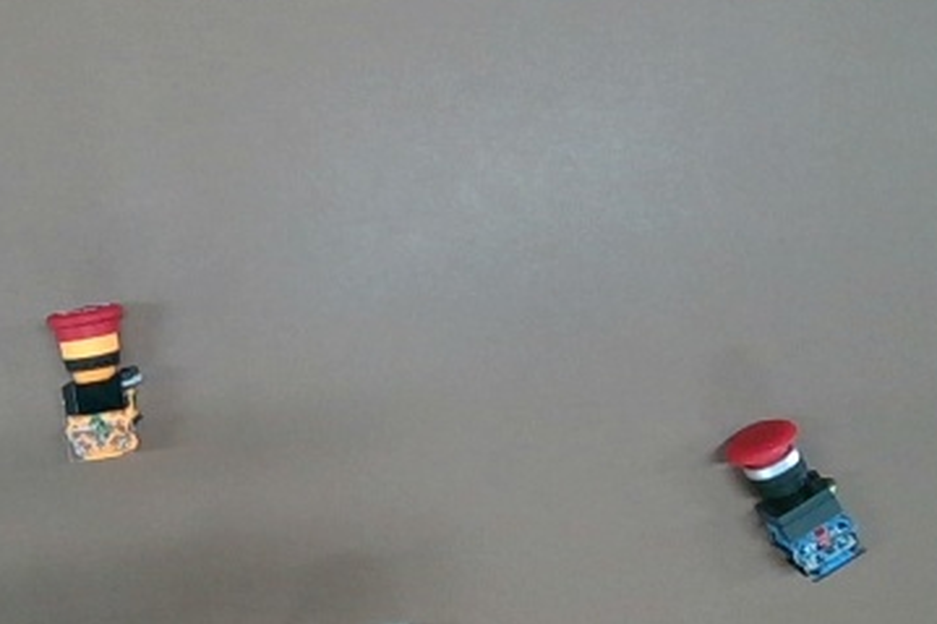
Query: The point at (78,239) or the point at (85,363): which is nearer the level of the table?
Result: The point at (78,239) is lower.
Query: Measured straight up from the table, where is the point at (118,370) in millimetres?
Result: Its height is 22 millimeters.
